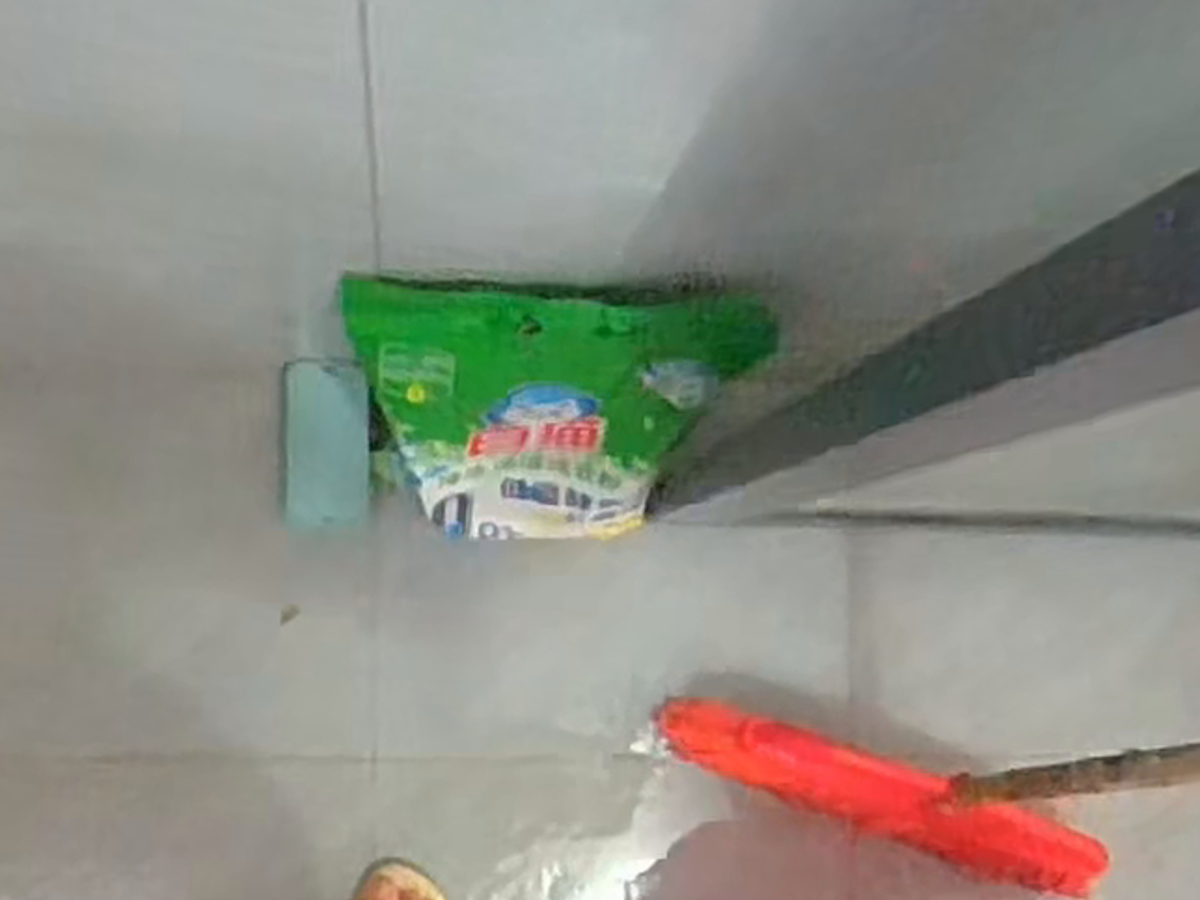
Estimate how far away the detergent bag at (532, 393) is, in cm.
98.1
